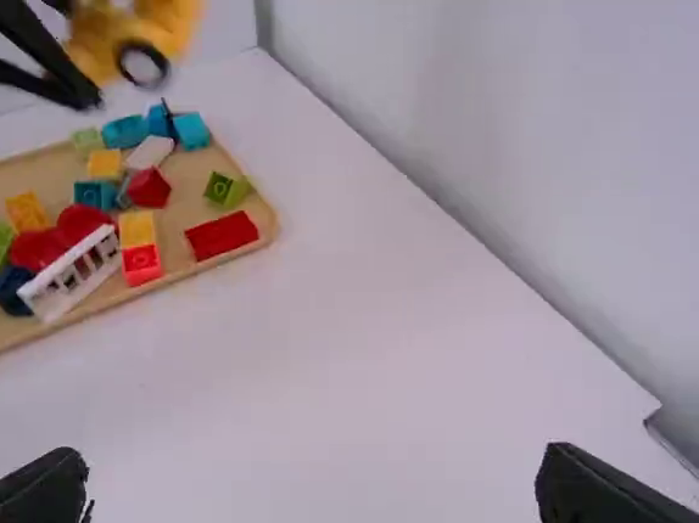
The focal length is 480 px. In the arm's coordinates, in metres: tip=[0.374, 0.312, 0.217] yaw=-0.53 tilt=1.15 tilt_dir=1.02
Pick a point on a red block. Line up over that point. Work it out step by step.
Red block: at (221, 236)
Where the gripper would land: below the image
Offset right in the image ≈ -0.082 m
Offset up in the image ≈ 0.306 m
Image right, in the arm's axes = (cos(yaw), sin(yaw)) = (cos(-0.53), sin(-0.53)) = (0.863, -0.506)
Image up, in the arm's axes = (-sin(yaw), cos(yaw)) = (0.506, 0.863)
Move = offset right × image right + offset up × image up = -0.082 × (0.863, -0.506) + 0.306 × (0.506, 0.863) = (0.084, 0.306) m
Target = tip + move = (0.374, 0.312) + (0.084, 0.306) = (0.458, 0.618) m
Length of the move = √(0.084² + 0.306²) = 0.317 m
Lined up to begin with (within 0.02 m)? 0.317 ≥ 0.02, so no
